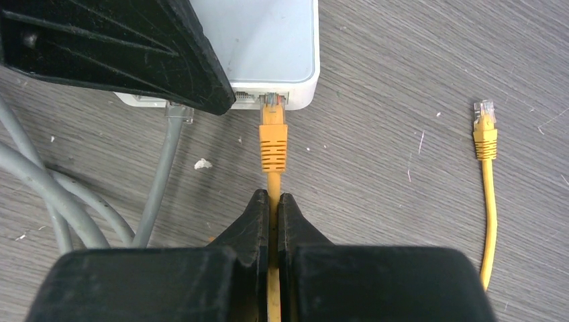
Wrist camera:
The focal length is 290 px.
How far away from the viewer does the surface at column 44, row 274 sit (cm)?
16.1 centimetres.
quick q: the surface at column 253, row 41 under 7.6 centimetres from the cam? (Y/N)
N.
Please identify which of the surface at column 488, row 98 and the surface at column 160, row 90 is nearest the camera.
The surface at column 160, row 90.
